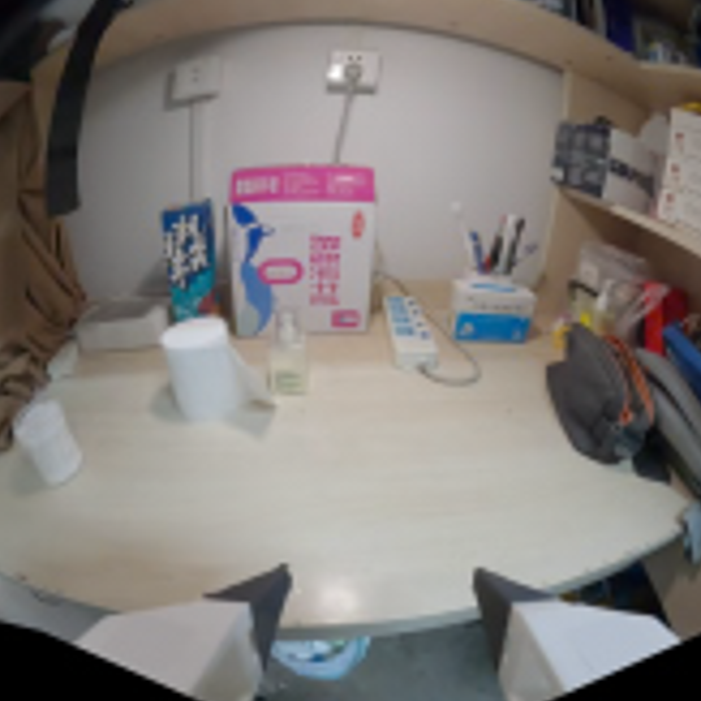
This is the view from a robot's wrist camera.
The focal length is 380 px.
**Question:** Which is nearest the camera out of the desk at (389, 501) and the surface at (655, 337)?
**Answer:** the desk at (389, 501)

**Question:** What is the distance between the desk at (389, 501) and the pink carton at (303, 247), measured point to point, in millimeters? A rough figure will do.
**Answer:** 386 millimetres

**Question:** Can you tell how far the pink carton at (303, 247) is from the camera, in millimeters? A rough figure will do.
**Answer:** 555 millimetres

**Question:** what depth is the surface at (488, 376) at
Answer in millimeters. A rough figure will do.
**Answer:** 546 millimetres

